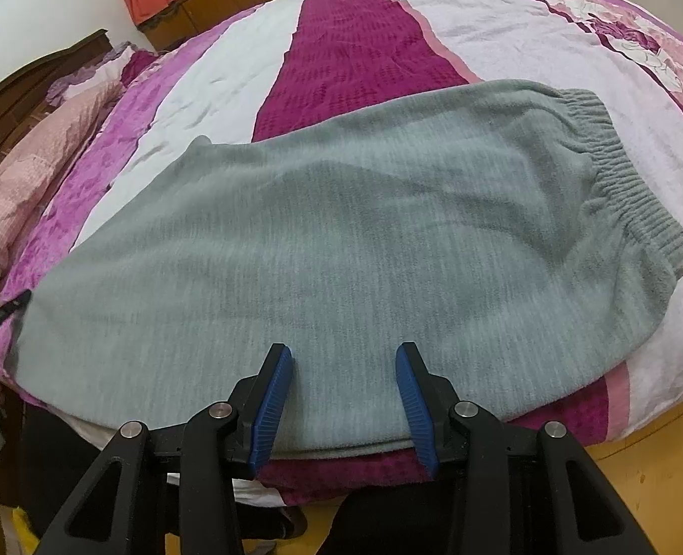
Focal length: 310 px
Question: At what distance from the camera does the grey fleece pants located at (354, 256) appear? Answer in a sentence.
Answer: The grey fleece pants located at (354, 256) sits 0.138 m from the camera.

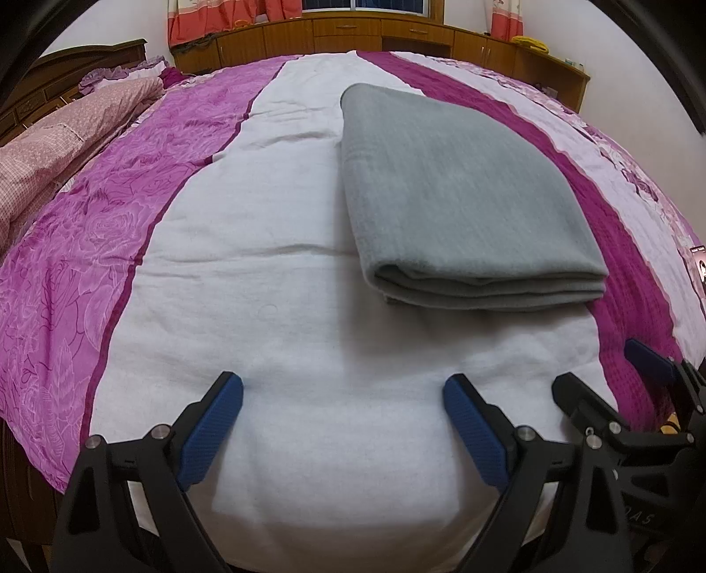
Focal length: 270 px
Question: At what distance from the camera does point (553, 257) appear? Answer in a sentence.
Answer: Point (553, 257) sits 0.092 m from the camera.

